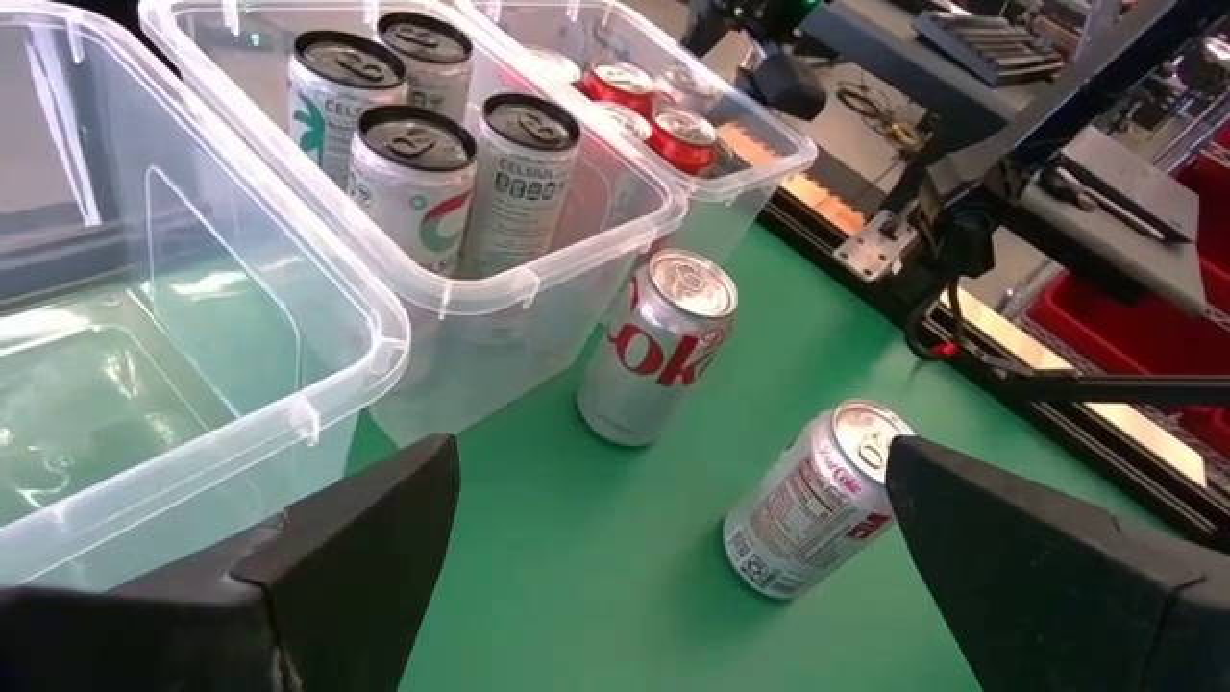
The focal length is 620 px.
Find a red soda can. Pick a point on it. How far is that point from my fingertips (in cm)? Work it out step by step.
Where the fingertips would meet: at (678, 461), depth ≈ 11.0 cm
Red soda can: at (617, 83), depth ≈ 49.9 cm
Ahead = object depth - fingertip depth = 49.9 - 11.0 = 38.9 cm
Right of the fingertips ≈ -1.2 cm
Down from the fingertips ≈ -23.5 cm
Distance = sqrt(ahead^2 + right^2 + down^2) = sqrt(38.9^2 + (-1.2)^2 + (-23.5)^2) = 45.5 cm
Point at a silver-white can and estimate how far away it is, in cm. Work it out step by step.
Pixel: (412, 154)
Opposite edges: (352, 174), (470, 200)
Size in pixels = sqrt((470 - 352)^2 + (200 - 174)^2) = 121 px
Actual size ≈ 5.4 cm
Distance from the camera = focal length * actual size / size in pixels = 620 * 5.4 / 121 = 27.7 cm
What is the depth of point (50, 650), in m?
0.038
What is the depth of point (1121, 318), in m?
2.070
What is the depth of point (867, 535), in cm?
31.5
